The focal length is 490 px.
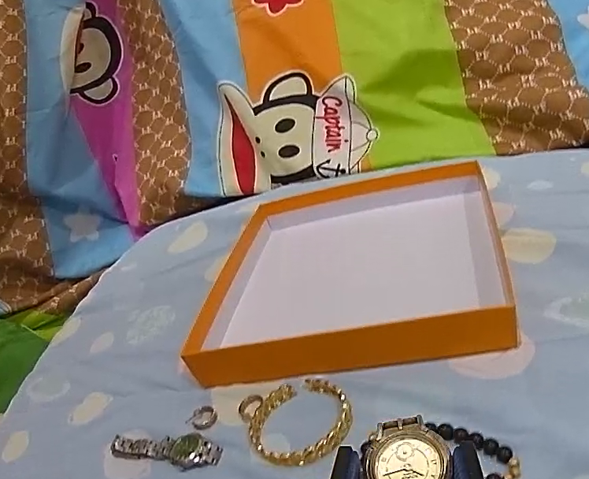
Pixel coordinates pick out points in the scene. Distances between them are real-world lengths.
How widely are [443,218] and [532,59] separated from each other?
306 millimetres

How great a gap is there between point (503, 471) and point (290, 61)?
1.895 ft

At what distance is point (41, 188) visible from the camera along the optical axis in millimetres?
679

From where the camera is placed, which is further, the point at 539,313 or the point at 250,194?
the point at 250,194

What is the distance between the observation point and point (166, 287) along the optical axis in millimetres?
469

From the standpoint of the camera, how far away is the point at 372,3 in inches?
23.91

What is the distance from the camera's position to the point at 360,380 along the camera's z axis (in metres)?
0.269

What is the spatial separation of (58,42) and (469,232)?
663mm

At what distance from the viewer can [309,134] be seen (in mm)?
627

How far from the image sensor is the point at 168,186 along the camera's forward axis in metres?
0.703

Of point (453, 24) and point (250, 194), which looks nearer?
point (453, 24)

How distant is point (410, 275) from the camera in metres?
0.341

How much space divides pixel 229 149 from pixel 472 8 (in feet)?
1.225

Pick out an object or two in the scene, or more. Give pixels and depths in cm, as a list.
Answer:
- gold watch [408, 471]: 10.6 cm
- striped monkey-print quilt [324, 9]: 62.8 cm
- empty orange box [347, 347]: 27.0 cm

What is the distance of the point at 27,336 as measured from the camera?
2.074 feet

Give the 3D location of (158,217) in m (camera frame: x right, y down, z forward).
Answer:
(-0.208, -0.040, 0.729)

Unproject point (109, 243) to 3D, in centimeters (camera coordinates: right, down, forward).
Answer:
(-30.2, -0.6, 75.6)

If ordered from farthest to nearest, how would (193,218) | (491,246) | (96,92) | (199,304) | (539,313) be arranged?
(96,92) > (193,218) > (199,304) > (491,246) > (539,313)
